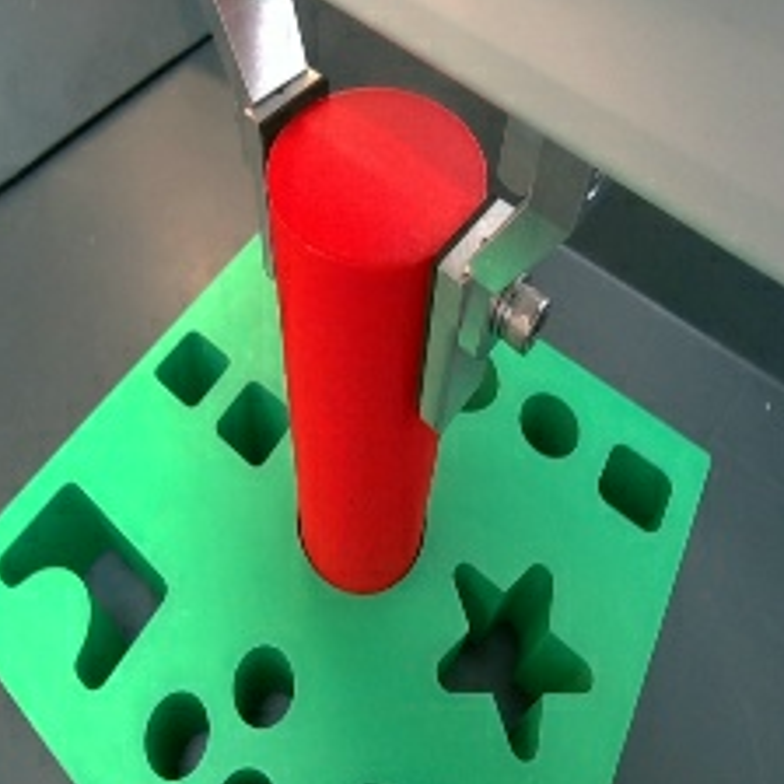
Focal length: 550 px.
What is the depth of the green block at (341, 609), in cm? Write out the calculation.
Real size ~ 24.6 cm
Edges: (19, 494), (632, 713)
Size in pixels = sqrt((632 - 19)**2 + (713 - 494)**2) = 651 px
Depth = focal length * real size / size in pixels = 550 * 24.6 / 651 = 20.8 cm
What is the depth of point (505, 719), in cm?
23.9
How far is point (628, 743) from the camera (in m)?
0.234
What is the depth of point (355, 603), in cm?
20.8
